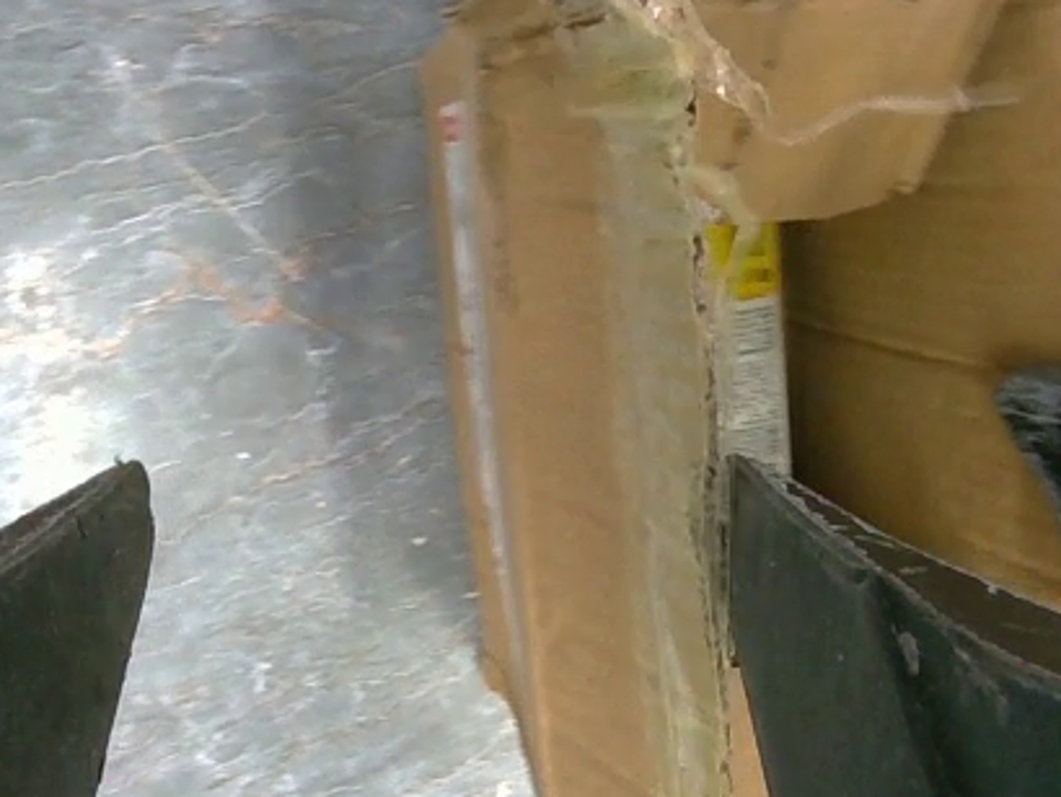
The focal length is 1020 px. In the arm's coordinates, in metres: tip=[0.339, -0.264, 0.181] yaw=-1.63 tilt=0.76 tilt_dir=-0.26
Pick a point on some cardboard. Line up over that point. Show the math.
Cardboard: pixel (914, 112)
Going straight down, the gripper lands at: (338, 359)
Error right in the image ≈ 0.113 m
Error up in the image ≈ 0.063 m
Image right, in the arm's axes = (cos(yaw), sin(yaw)) = (cos(-1.63), sin(-1.63)) = (-0.059, -0.998)
Image up, in the arm's axes = (-sin(yaw), cos(yaw)) = (0.998, -0.059)
Move = error right × image right + error up × image up = 0.113 × (-0.059, -0.998) + 0.063 × (0.998, -0.059) = (0.056, -0.116) m
Goal = tip + move = (0.339, -0.264) + (0.056, -0.116) = (0.395, -0.380) m
Length of the move = √(0.056² + (-0.116)²) = 0.129 m
Lined up already (within 0.02 m)? 0.129 ≥ 0.02, so no
